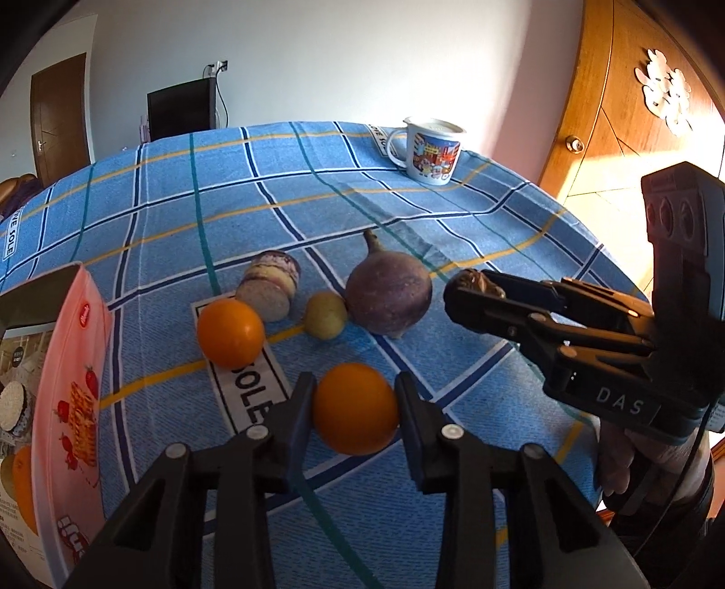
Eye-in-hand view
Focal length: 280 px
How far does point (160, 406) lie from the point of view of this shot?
Approximately 4.2 in.
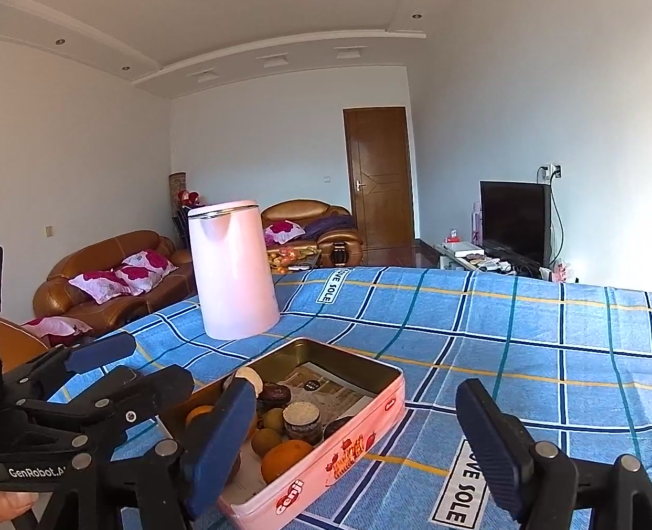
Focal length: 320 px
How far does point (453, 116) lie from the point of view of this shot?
Approximately 108.2 in.
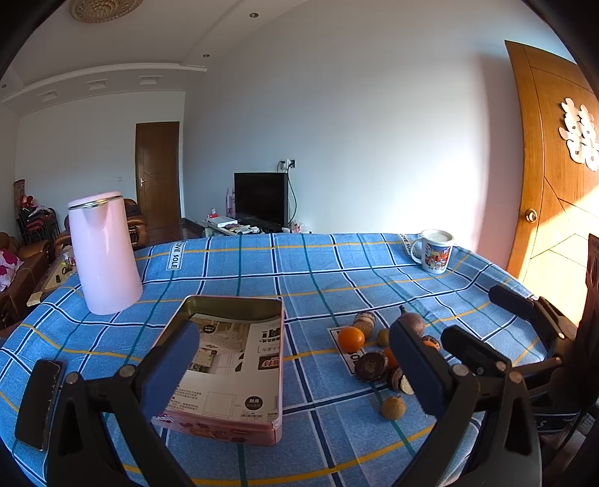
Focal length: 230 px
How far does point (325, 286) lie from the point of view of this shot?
Approximately 18.3 in.
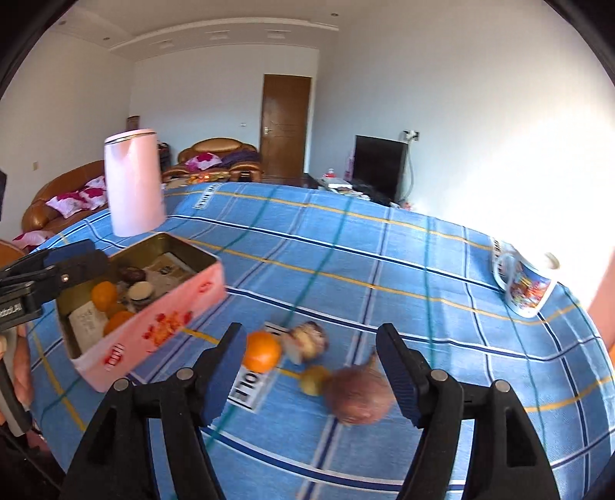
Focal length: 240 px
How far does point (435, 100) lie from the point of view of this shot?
Approximately 44.4 in.
